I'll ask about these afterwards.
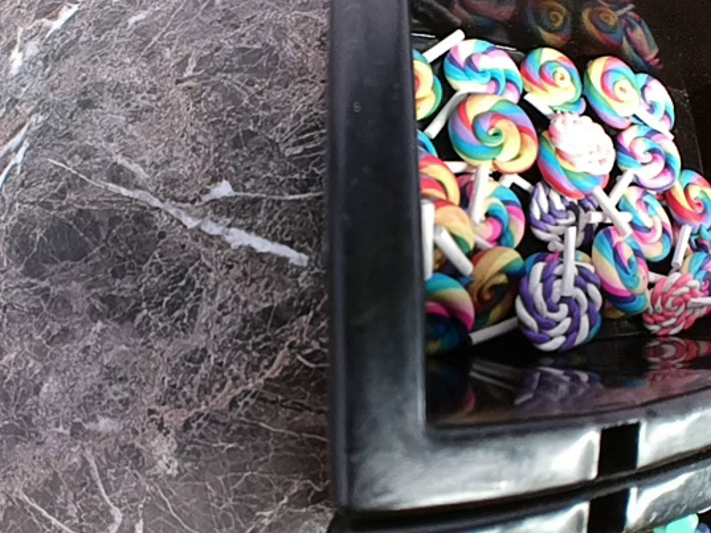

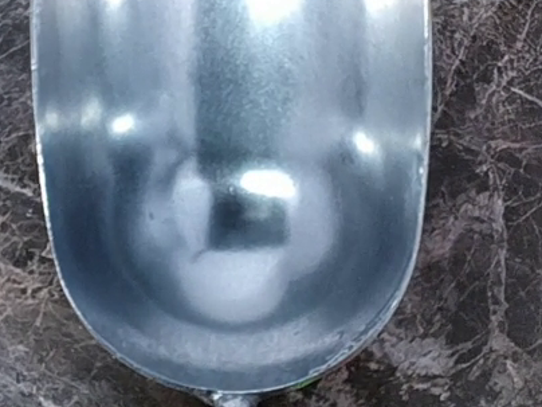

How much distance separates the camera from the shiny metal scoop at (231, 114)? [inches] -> ~3.9 inches.
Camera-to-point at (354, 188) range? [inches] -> ~3.9 inches.
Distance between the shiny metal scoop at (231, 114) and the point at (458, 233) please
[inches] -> ~2.4 inches.
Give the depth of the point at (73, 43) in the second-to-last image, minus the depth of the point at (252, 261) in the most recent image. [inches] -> 2.5 inches.
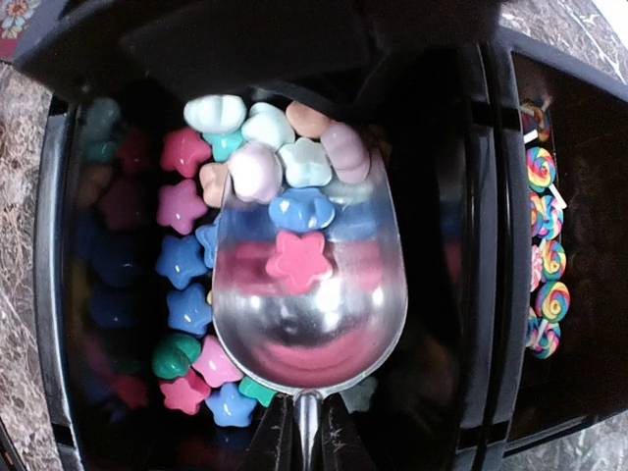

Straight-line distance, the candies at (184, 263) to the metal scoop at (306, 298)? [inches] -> ~2.0 inches.
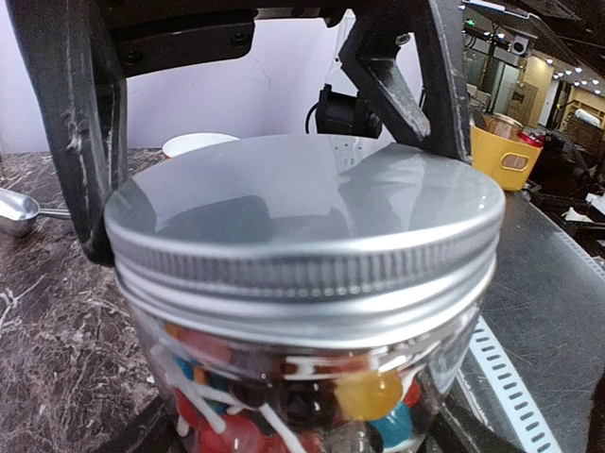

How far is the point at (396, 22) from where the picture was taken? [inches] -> ~3.5 inches.
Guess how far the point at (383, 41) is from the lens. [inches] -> ~4.0 inches.
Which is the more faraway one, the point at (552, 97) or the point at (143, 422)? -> The point at (552, 97).
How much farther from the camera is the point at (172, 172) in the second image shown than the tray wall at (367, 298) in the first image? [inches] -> 2.2 inches.
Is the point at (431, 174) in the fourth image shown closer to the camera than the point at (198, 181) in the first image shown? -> Yes.
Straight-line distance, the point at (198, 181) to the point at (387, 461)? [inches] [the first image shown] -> ~5.6 inches.
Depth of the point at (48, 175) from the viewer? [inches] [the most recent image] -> ~16.7 inches.
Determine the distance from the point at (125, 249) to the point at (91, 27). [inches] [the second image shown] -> ~2.0 inches.
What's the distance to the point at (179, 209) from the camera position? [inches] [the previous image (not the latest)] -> ~5.1 inches.
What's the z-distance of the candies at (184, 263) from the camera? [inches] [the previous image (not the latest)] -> ~5.0 inches.
